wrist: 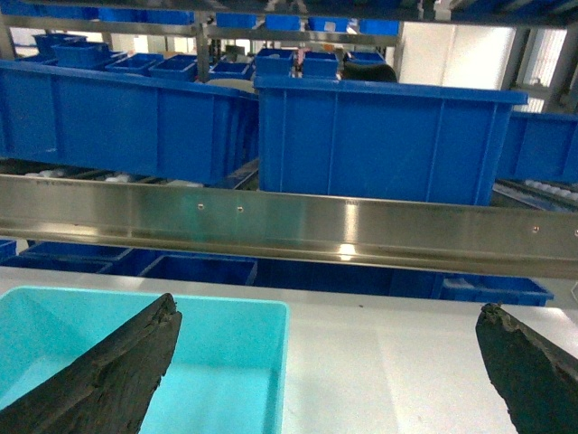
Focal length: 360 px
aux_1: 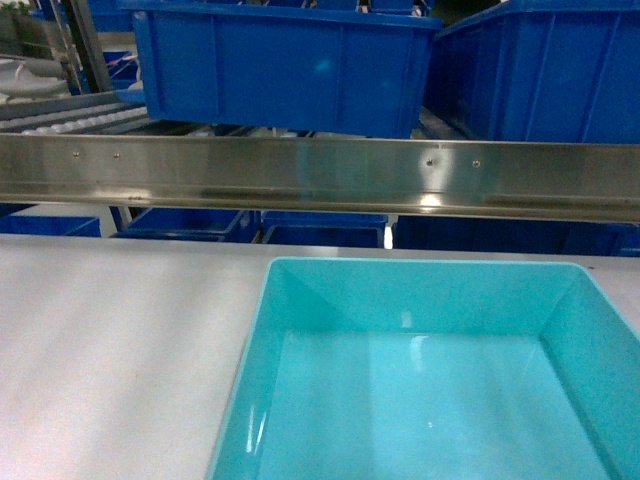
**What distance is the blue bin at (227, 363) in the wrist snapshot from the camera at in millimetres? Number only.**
434

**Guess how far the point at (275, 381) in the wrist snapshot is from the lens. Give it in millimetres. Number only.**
423

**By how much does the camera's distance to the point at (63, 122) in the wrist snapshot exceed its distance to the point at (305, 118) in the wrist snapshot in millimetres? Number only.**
164

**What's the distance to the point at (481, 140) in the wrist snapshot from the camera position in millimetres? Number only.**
477

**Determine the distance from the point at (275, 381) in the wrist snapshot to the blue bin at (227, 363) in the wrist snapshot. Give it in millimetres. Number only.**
62

